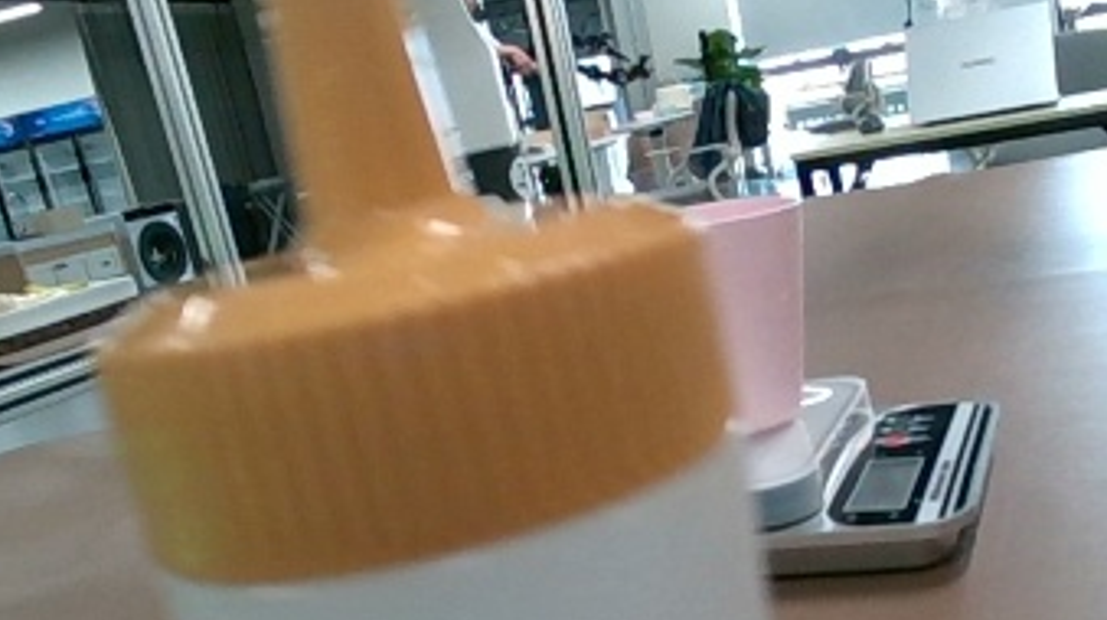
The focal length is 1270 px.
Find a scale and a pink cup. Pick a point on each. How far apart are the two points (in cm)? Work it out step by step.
Scale: pixel (857, 487), depth ≈ 45.4 cm
Pink cup: pixel (755, 233), depth ≈ 45.2 cm
Difference in the image plane ≈ 9.8 cm
Depth difference = 45.4 - 45.2 = 0.2 cm
Distance = sqrt(difference in the image plane^2 + depth difference^2) = sqrt(9.8^2 + 0.2^2) = 9.8 cm
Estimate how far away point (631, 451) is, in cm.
9.0
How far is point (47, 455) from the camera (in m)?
0.882
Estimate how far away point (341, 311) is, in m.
0.084
